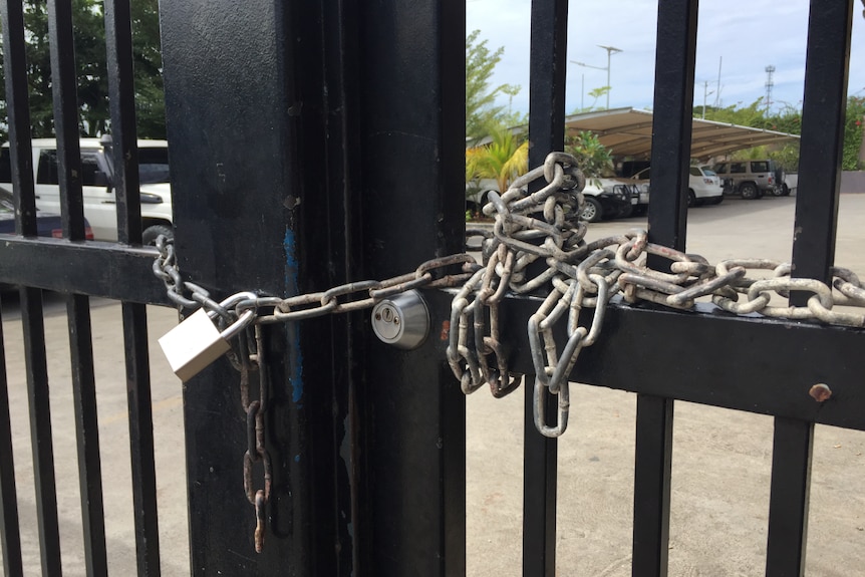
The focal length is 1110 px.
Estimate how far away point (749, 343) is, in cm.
73.0
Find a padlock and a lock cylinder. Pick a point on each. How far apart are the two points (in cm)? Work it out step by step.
Padlock: pixel (203, 338), depth ≈ 83.7 cm
Lock cylinder: pixel (401, 320), depth ≈ 84.3 cm
Gap in the image plane ≈ 15.0 cm
Depth gap = 84.3 - 83.7 = 0.6 cm
Total distance = sqrt(gap in the image plane^2 + depth gap^2) = sqrt(15.0^2 + 0.6^2) = 15.0 cm
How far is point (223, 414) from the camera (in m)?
0.941
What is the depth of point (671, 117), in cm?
76.4
